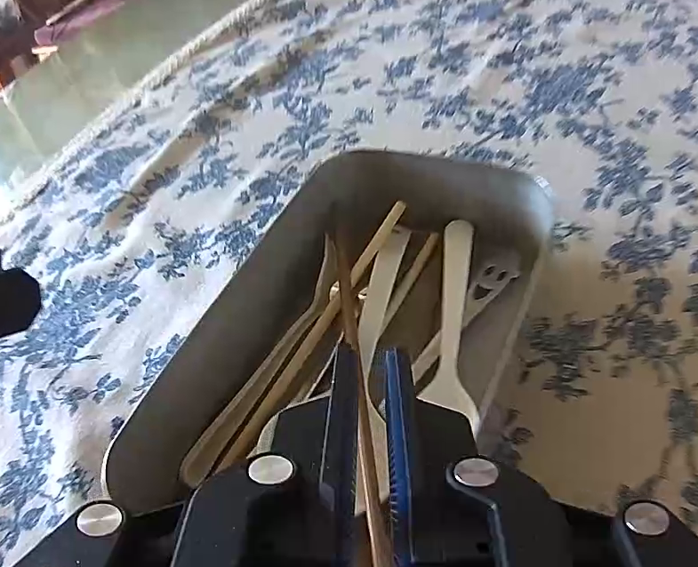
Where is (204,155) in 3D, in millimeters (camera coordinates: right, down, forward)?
(-114, -99, 413)

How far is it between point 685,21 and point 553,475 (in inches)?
18.18

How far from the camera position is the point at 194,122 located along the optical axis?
440mm

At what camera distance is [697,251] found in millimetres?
250

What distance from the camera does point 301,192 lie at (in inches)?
10.45

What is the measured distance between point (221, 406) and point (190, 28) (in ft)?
1.883

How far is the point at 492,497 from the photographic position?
76 millimetres

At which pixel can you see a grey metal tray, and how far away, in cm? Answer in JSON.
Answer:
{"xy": [241, 323], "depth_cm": 24.3}

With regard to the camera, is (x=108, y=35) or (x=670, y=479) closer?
(x=670, y=479)

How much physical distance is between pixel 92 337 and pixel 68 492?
105 mm

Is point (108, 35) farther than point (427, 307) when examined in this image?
Yes

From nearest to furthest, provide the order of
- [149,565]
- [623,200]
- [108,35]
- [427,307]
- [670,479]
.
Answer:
1. [149,565]
2. [670,479]
3. [427,307]
4. [623,200]
5. [108,35]

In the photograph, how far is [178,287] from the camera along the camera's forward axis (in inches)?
12.57

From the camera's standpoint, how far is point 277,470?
8.2cm

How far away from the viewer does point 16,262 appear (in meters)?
0.378

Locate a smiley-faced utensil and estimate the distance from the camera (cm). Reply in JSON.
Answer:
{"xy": [490, 283], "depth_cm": 26.3}

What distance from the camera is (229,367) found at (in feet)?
0.790

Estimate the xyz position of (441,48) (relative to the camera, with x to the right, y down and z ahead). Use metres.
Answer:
(0.082, -0.209, 0.452)

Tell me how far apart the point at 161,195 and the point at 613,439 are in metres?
0.339

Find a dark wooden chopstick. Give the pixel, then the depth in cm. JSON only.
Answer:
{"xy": [352, 306], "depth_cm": 25.0}
